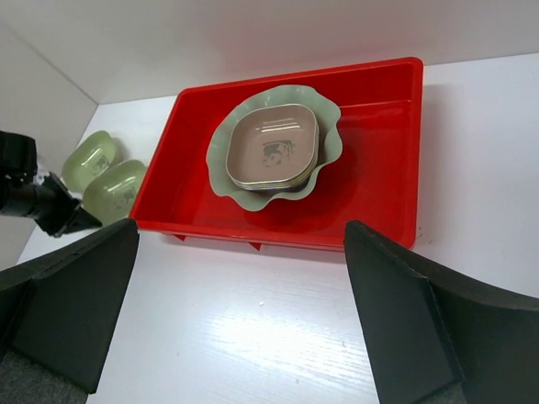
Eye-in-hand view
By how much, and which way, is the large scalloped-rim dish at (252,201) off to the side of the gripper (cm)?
My estimate is 0.2 centimetres right.
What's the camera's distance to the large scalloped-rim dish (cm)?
53.3 centimetres from the camera.
